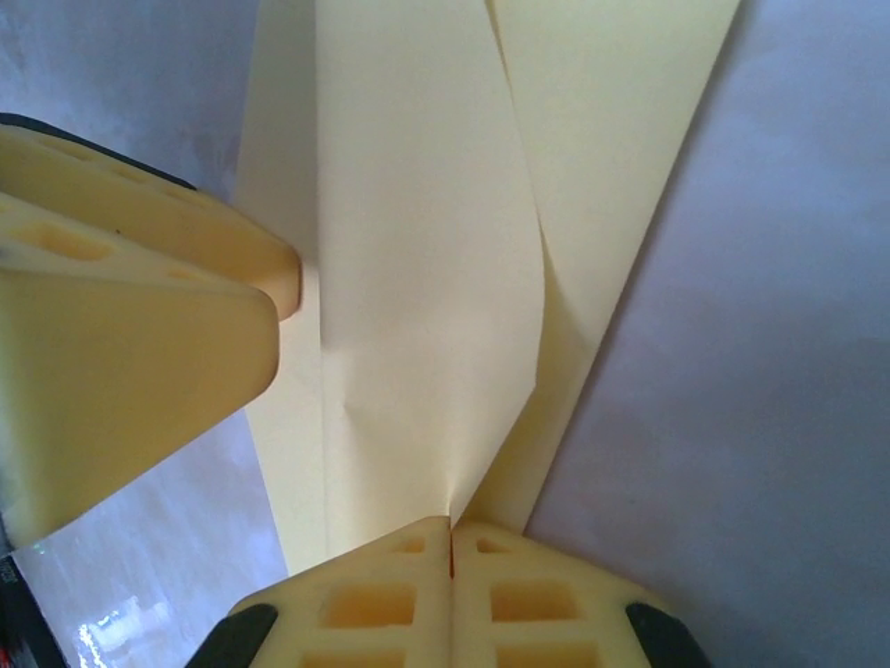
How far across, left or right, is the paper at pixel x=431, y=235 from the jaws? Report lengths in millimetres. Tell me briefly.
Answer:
I'd say 3 mm left.
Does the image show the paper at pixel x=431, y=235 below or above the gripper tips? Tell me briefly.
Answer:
In the image, the paper at pixel x=431, y=235 is above the gripper tips.
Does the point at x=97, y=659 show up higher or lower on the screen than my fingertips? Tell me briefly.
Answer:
In the frame, the point at x=97, y=659 appears lower than the fingertips.
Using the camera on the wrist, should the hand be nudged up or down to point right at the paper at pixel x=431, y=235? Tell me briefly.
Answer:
I'd say up.
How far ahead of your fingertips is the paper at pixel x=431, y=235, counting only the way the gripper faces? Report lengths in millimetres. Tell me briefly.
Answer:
22 mm.
